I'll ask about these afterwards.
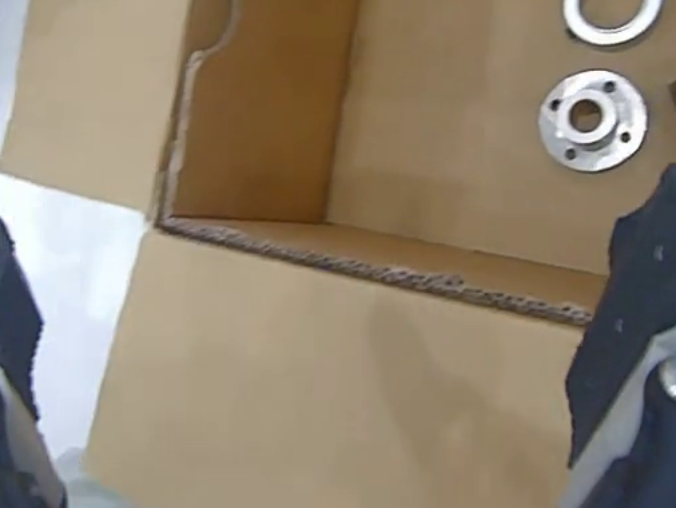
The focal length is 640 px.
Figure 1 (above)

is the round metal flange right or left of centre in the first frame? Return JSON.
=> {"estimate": "right"}
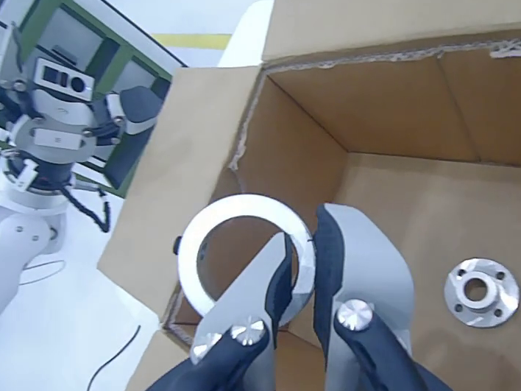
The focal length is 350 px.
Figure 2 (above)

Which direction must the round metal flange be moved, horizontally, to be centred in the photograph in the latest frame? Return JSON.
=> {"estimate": "left"}
